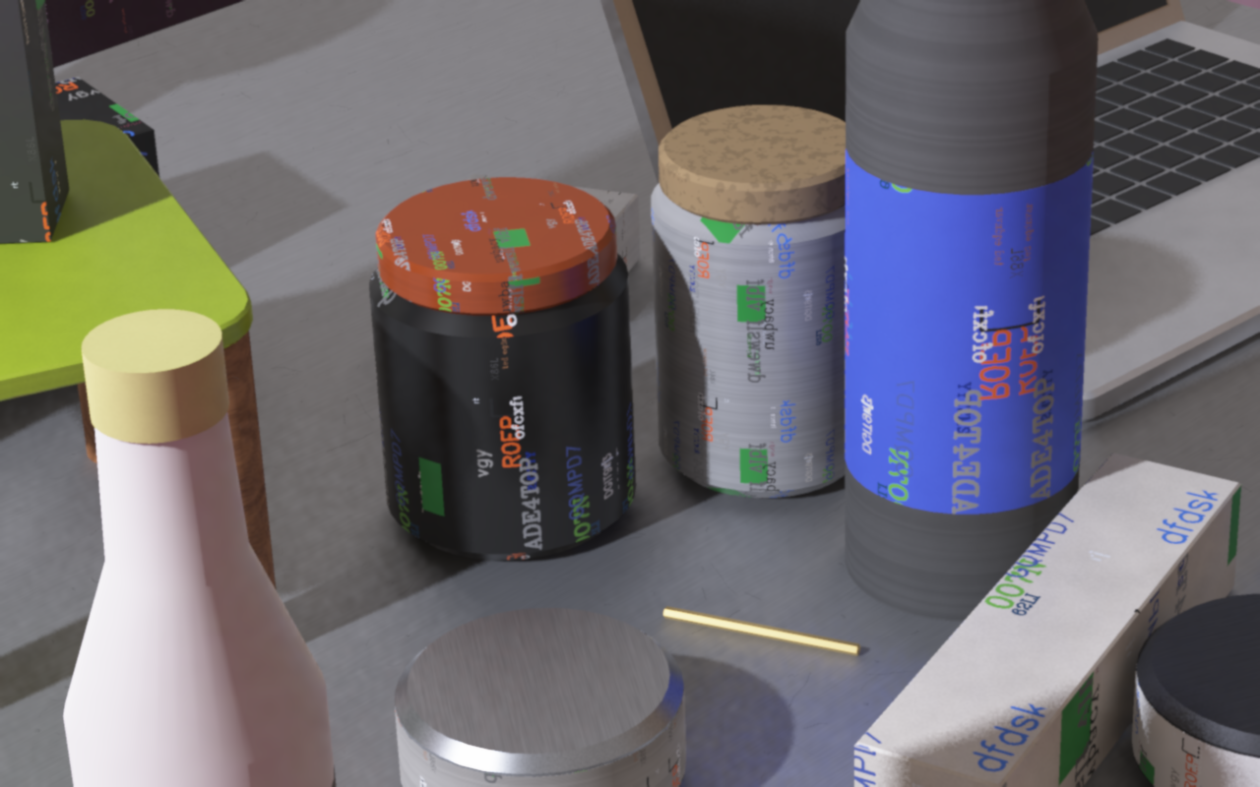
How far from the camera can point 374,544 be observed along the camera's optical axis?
1016mm

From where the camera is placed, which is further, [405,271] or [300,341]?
[300,341]

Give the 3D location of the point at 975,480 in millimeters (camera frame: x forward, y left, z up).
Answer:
(937, -108, -27)

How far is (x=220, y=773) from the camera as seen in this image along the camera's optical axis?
66.4 cm

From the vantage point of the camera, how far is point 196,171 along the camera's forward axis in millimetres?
1298

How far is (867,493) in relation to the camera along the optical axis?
3.148 feet

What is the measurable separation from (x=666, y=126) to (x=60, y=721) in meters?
0.393

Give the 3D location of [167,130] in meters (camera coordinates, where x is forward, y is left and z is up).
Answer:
(1.339, 0.207, 0.118)

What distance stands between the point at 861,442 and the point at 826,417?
66 mm

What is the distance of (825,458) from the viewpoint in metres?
1.027

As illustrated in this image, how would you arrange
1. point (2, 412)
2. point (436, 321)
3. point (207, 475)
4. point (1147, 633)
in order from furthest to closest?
point (2, 412), point (436, 321), point (1147, 633), point (207, 475)

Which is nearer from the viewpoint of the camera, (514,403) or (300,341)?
(514,403)

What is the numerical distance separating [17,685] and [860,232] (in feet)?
0.988

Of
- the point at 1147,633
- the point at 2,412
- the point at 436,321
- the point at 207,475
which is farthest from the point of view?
the point at 2,412

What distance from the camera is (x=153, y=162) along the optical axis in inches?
45.70

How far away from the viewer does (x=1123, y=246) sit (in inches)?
46.23

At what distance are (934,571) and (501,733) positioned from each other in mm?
173

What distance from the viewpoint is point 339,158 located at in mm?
1305

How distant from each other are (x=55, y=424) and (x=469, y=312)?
8.50 inches

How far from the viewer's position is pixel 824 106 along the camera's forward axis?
1.251 m

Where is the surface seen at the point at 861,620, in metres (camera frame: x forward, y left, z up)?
(0.964, -0.075, -0.073)

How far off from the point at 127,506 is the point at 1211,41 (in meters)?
0.823
